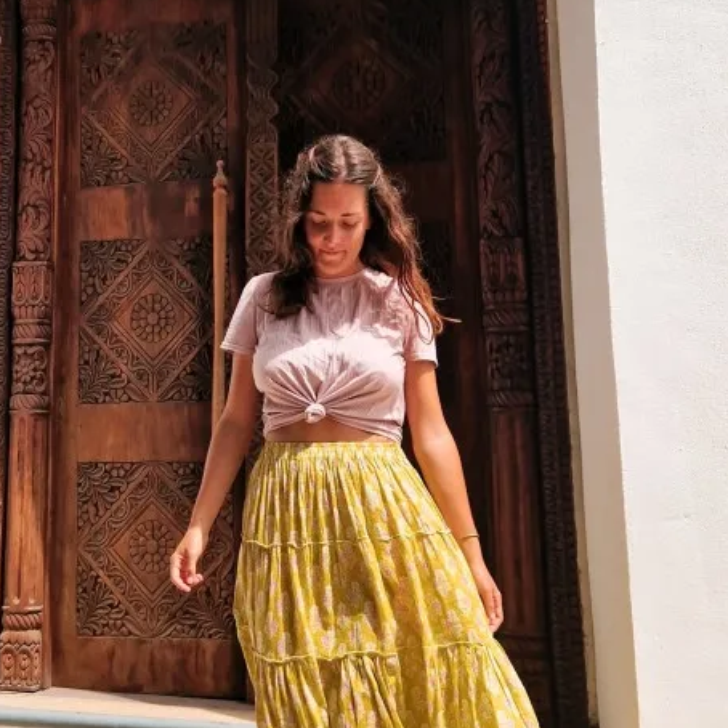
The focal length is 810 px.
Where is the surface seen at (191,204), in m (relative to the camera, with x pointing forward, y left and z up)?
(2.88, 0.61, 0.55)

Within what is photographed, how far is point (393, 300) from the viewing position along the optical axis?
1727 mm

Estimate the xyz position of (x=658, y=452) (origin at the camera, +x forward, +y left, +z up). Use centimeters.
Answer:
(181, -62, -20)

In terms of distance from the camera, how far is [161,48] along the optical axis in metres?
3.04

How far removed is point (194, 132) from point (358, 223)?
149cm

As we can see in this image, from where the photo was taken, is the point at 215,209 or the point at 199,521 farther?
the point at 215,209

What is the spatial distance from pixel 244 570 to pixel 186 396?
4.01 feet

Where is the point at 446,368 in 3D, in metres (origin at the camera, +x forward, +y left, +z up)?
(2.67, -0.26, -0.02)

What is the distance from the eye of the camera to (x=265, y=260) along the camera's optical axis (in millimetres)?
2742

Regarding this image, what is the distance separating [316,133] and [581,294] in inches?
45.7

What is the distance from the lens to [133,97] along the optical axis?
300 cm

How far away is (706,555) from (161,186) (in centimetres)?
211

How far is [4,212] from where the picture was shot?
281 cm

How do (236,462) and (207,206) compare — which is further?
(207,206)

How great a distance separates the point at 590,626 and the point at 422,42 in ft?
6.48

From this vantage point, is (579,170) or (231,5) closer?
(579,170)

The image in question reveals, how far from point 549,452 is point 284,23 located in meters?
1.77

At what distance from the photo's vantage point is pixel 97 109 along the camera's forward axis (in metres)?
3.01

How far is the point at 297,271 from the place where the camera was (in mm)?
1707

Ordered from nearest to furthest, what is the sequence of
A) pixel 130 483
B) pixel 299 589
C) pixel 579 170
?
1. pixel 299 589
2. pixel 579 170
3. pixel 130 483

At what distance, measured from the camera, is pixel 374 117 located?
289 centimetres

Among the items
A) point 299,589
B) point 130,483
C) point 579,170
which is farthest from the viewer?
point 130,483

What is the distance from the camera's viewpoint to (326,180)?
1.65 meters
